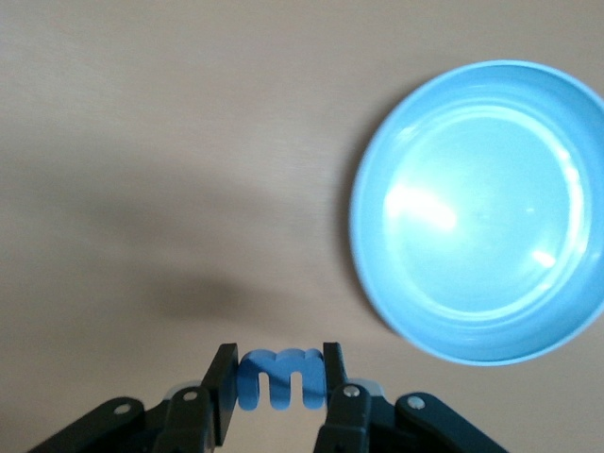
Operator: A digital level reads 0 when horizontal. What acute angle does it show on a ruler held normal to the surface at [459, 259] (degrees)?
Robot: 89 deg
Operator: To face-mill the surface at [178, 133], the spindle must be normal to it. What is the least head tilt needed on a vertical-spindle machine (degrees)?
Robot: 0 deg
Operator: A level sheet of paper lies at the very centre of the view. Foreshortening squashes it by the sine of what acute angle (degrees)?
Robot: 82 deg
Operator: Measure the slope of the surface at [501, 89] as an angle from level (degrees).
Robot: 31 deg
